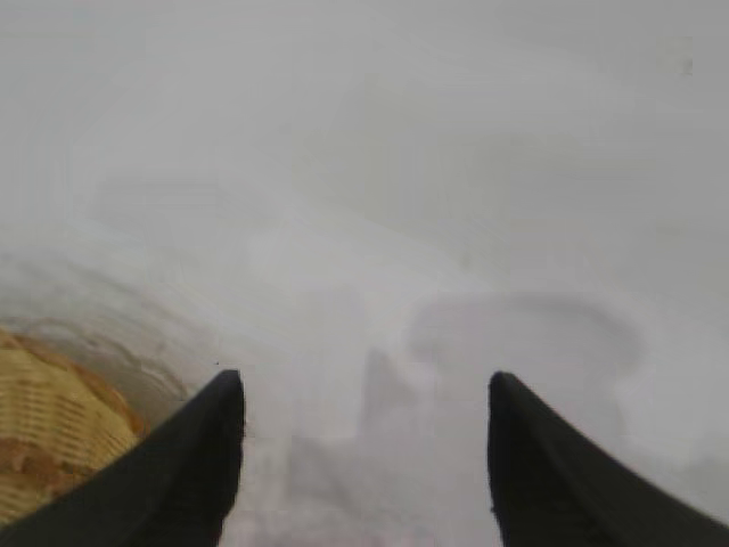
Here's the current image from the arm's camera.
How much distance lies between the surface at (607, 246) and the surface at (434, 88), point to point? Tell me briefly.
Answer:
About 11.8 cm apart.
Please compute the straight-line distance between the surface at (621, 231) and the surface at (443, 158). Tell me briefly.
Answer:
That's roughly 9.1 cm.
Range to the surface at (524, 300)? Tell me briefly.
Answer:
Depth: 27.2 cm.
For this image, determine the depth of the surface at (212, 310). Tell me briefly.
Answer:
Its depth is about 27.8 cm.
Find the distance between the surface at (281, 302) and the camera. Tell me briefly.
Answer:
Roughly 28.1 cm.
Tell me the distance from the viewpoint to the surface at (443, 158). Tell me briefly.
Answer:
About 29.7 cm from the camera.
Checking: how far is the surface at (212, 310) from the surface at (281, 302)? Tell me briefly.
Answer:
I get 3.3 cm.
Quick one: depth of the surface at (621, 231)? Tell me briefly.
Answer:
Roughly 27.0 cm from the viewpoint.
